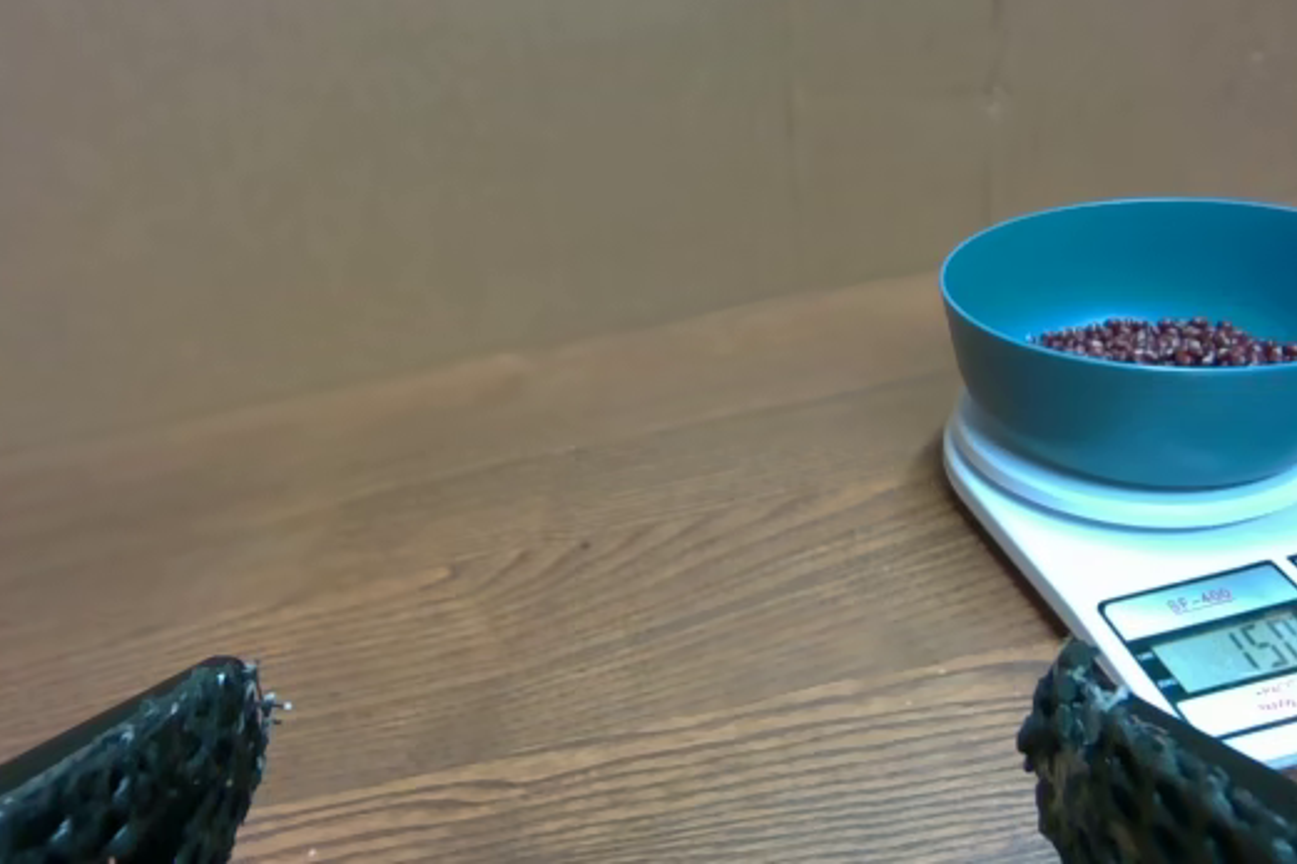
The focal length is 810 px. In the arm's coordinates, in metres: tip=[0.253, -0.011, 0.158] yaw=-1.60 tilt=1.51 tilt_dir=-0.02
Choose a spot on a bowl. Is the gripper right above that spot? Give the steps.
Bowl: pixel (1288, 270)
Spot straight below the gripper: below the picture
Gap right in the picture ~ 0.264 m
Gap up in the picture ~ 0.268 m
Picture right, in the arm's axes = (cos(yaw), sin(yaw)) = (cos(-1.60), sin(-1.60)) = (-0.029, -1.000)
Picture up, in the arm's axes = (-sin(yaw), cos(yaw)) = (1.000, -0.029)
Move = gap right * picture right + gap up * picture up = 0.264 * (-0.029, -1.000) + 0.268 * (1.000, -0.029) = (0.260, -0.272) m
Target = tip + move = (0.253, -0.011) + (0.260, -0.272) = (0.513, -0.283) m
Distance to move = sqrt(0.260**2 + (-0.272)**2) = 0.376 m
Lined up (within 0.02 m)? 0.376 >= 0.02, so no
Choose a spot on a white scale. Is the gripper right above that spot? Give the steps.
White scale: pixel (1255, 598)
Spot straight below the gripper: below the picture
Gap right in the picture ~ 0.188 m
Gap up in the picture ~ 0.146 m
Picture right, in the arm's axes = (cos(yaw), sin(yaw)) = (cos(-1.60), sin(-1.60)) = (-0.029, -1.000)
Picture up, in the arm's axes = (-sin(yaw), cos(yaw)) = (1.000, -0.029)
Move = gap right * picture right + gap up * picture up = 0.188 * (-0.029, -1.000) + 0.146 * (1.000, -0.029) = (0.141, -0.192) m
Target = tip + move = (0.253, -0.011) + (0.141, -0.192) = (0.394, -0.203) m
Distance to move = sqrt(0.141**2 + (-0.192)**2) = 0.238 m
Lined up (within 0.02 m)? 0.238 >= 0.02, so no
